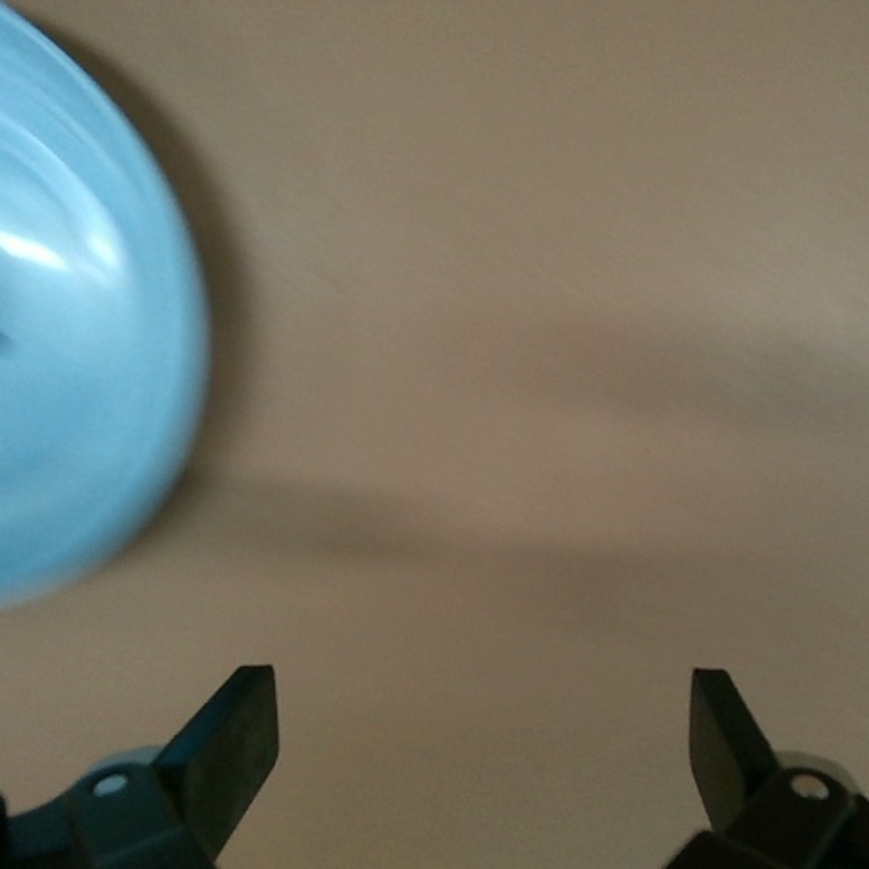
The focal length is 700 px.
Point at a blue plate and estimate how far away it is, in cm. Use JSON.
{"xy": [73, 294], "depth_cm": 23.5}
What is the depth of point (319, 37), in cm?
22.9
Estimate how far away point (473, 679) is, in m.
0.280
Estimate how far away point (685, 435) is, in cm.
26.5
